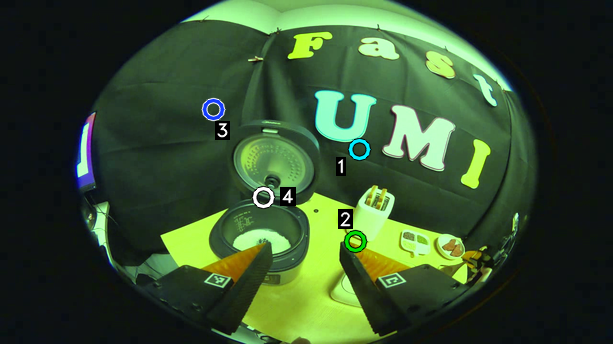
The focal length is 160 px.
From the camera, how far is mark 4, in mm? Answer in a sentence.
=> The z-distance from the camera to mark 4 is 422 millimeters.
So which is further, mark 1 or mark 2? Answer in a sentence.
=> In this photo, of mark 1 and mark 2, the more distant one is mark 1.
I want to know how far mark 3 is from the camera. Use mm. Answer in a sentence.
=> Looking through the camera, mark 3 is about 728 millimeters away.
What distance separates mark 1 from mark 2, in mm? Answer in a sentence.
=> Measured in 3D, the distance from mark 1 to mark 2 is 497 millimeters.
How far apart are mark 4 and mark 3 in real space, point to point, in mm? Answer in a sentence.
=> The vector from mark 4 to mark 3 has a length of 762 millimeters.
